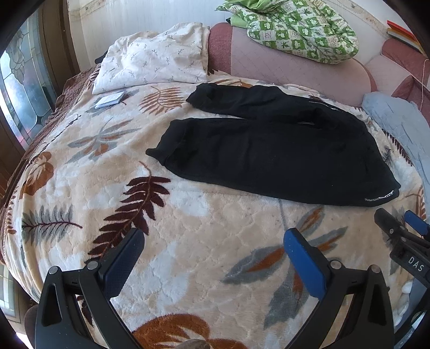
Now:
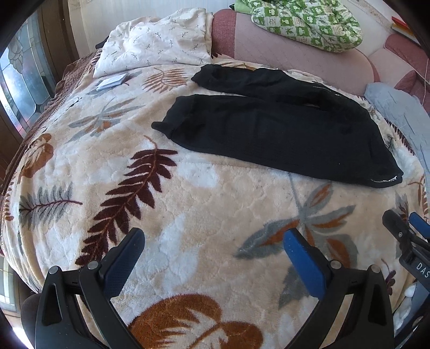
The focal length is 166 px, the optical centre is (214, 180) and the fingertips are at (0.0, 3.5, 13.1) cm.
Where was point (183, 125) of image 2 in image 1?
[176, 153]
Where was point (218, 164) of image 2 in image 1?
[209, 193]
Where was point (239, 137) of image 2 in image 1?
[231, 164]
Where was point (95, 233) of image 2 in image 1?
[95, 255]
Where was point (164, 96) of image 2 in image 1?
[159, 119]
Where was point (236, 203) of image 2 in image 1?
[224, 231]
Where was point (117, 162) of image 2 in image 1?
[114, 188]
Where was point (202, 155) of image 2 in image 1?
[193, 184]
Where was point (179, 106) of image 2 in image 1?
[173, 132]
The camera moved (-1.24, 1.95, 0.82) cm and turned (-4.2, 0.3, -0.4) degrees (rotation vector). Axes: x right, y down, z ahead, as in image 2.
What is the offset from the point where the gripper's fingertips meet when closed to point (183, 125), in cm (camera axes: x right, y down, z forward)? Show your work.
Same point in image 1: (176, 153)
Lens distortion: too large to triangulate
Estimated depth ~ 21.5 cm
Right of the camera ~ -4.2 cm
Down from the camera ~ -7.5 cm
Offset = (right, down, depth) - fingertips = (-4.2, -7.5, 21.5) - (0.0, 3.5, 13.1) = (-4.2, -11.0, 8.4) cm
Would the fingertips close on that exact spot? no
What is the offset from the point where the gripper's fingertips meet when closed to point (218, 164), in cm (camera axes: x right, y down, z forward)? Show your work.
Same point in image 1: (209, 193)
Lens distortion: small
Corrected for the turn = (209, 193) rotated by (4.2, -0.3, 0.4) degrees = (208, 181)
Disparity in y = 181 - 164 = 17 px
Pixels from centre = 181 - 180 = 1 px
Depth = (focal length * move down - pixels from centre * move ahead) / disparity = (166 * 1.95 - 1 * 0.82) / 17 = (323.7 - 0.82) / 17 = 322.88 / 17 = 19.0 cm
Right of the camera = (x - centre x) * depth / focal length = (218 - 214) * 19.0 / 166 = 0.5 cm
Down from the camera = (y - centre y) * depth / focal length = (164 - 180) * 19.0 / 166 = -1.8 cm
Offset = (right, down, depth) - fingertips = (0.5, -1.8, 19.0) - (0.0, 3.5, 13.1) = (0.5, -5.3, 5.9) cm
Would the fingertips close on that exact spot? no
